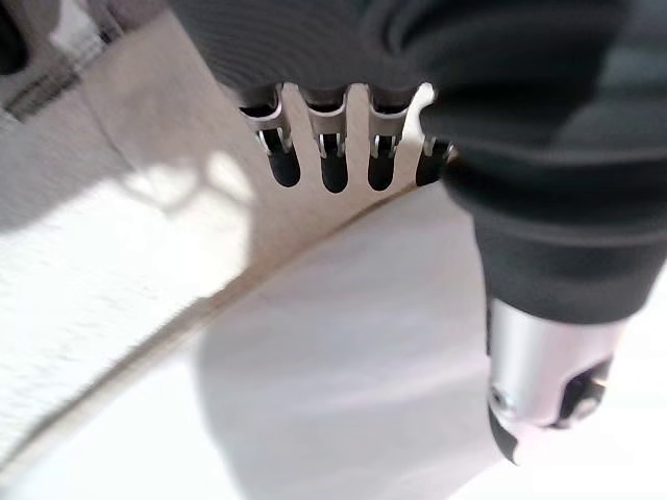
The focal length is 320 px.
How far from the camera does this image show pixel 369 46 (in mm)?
70

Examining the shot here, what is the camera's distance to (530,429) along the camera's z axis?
12.6 cm

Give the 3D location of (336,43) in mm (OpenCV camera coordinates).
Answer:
(-1, -49, 72)

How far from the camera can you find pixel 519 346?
11.3 centimetres

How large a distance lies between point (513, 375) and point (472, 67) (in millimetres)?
102

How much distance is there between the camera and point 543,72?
0.084 m

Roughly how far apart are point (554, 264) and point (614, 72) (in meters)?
0.050

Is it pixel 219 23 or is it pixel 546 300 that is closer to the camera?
pixel 219 23

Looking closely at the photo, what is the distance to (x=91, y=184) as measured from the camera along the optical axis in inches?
10.06

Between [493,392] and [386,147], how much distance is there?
0.440 feet

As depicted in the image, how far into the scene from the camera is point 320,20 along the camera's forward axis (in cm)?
6.9

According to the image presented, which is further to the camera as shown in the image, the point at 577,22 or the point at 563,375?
the point at 563,375

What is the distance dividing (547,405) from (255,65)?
143 millimetres

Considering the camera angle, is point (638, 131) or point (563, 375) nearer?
point (638, 131)

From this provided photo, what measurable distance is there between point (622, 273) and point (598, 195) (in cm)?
2.5

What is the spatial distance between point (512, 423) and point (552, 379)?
29 mm

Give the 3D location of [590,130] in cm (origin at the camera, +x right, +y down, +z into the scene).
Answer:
(6.2, -3.4, 8.1)

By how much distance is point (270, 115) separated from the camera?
0.469 feet

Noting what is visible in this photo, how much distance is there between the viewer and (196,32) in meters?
0.075

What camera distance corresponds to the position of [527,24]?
0.078 metres

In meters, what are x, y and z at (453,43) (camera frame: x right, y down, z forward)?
(0.024, -0.048, 0.069)
